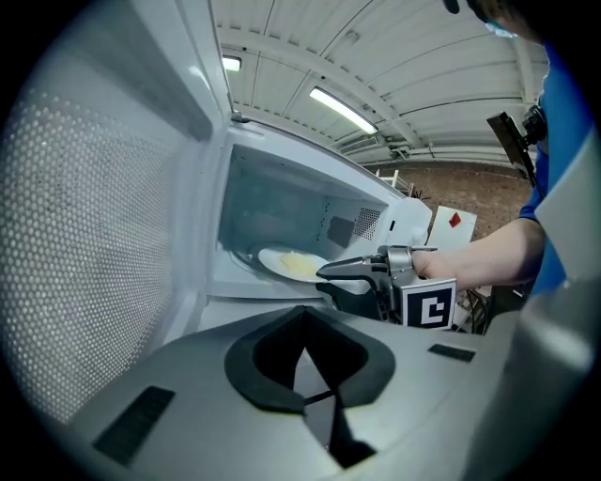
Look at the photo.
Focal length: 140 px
Estimate the distance between the camera and the surface at [192, 264]. (Unit: cm) A rough figure will do. Tell me briefly.

Roughly 12 cm.

Could you estimate how far the surface at [202, 311] is from the camera? (Unit: cm) A rough figure will do. Tell me briefly.

Close to 14 cm.

Tell me if the surface at [371, 295] is nearer to the camera than 39 cm. (Y/N)

Y

the surface at [271, 109] further from lens than the surface at [397, 129]
(Y/N)

Y

Distance between the surface at [307, 110] and the surface at [192, 264] please
(Unit: cm) A rough figure will do. Tell me briefly.

About 327 cm.

Work out how far the surface at [397, 129] is from the surface at [202, 311]. (Unit: cm) A rough figure will do. Tell me briefly.

roughly 290 cm

Looking at this photo, what's the depth of the surface at [307, 110]? (Unit: cm) A rough figure will do. Tell me briefly.

The depth is 219 cm.

